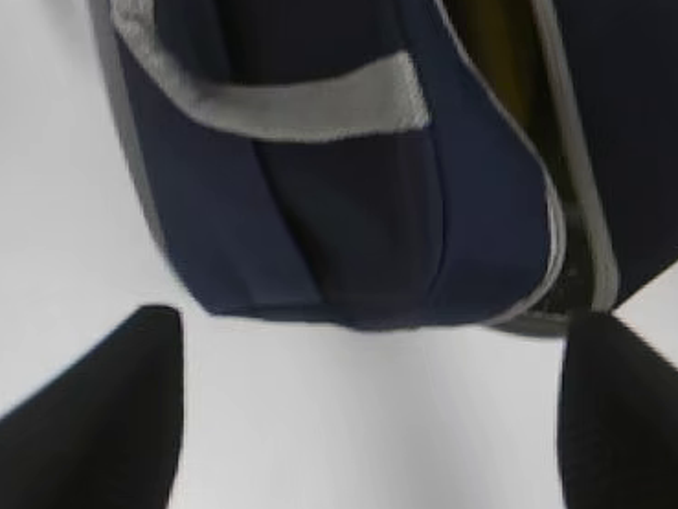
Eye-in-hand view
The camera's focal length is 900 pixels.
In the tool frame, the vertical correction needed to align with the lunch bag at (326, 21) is 2.1 cm up.
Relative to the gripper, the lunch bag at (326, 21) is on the left.
